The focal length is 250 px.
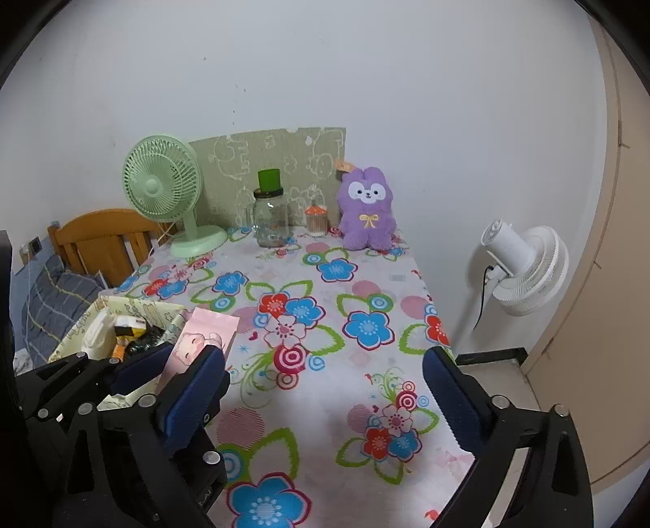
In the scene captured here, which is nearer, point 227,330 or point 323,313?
point 227,330

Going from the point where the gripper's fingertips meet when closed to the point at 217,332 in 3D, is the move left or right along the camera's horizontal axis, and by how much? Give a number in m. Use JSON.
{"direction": "left", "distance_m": 0.069}

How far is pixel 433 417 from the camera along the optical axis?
24.3 centimetres

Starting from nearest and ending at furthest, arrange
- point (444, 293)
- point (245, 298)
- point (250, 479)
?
1. point (250, 479)
2. point (245, 298)
3. point (444, 293)

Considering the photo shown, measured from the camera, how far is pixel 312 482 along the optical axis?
0.19 meters

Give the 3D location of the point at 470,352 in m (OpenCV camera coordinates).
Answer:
(0.710, 0.358, 1.017)

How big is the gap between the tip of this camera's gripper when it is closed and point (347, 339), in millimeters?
237

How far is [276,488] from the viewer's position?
183 millimetres

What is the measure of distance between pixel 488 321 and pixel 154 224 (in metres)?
1.34

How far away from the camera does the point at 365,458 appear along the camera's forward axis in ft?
0.69

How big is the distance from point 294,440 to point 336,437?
0.150 ft

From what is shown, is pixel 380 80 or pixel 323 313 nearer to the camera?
pixel 323 313

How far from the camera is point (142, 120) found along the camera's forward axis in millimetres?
515

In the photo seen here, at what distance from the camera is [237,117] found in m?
0.54

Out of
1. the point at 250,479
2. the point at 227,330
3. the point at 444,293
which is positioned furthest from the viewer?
the point at 444,293

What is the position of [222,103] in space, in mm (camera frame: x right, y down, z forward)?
(-271, -473, 517)

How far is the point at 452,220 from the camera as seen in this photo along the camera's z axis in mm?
675

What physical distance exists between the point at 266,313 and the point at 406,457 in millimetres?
298

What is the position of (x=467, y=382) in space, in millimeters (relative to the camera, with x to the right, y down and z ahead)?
(54, 39, 76)

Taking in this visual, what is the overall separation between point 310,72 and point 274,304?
0.57m

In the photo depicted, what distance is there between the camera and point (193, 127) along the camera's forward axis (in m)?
0.55

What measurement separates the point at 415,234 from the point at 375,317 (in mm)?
418

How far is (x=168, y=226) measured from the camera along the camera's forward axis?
0.70 metres

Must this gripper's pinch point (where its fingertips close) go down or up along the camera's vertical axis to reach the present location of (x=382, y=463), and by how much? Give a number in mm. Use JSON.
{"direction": "down", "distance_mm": 158}

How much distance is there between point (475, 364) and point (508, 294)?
725 mm

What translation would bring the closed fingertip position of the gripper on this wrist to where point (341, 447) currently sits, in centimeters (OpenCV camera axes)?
(1.9, 14.6, 9.5)

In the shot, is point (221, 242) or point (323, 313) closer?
point (323, 313)
